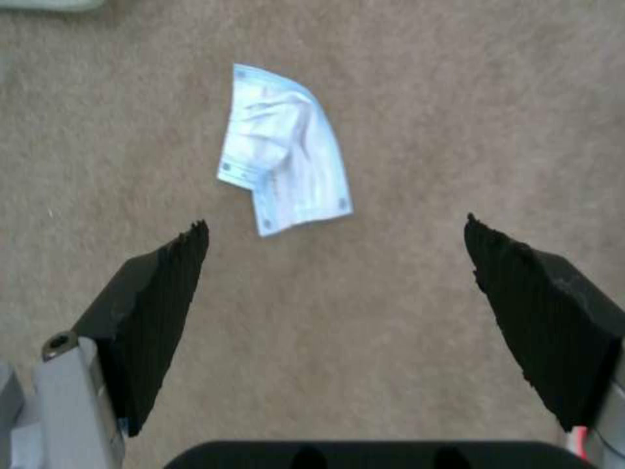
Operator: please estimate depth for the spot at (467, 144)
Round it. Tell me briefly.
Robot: 34 cm from the camera.
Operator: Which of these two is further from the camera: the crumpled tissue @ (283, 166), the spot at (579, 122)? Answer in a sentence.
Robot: The spot at (579, 122) is further.
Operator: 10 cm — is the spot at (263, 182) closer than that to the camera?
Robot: No
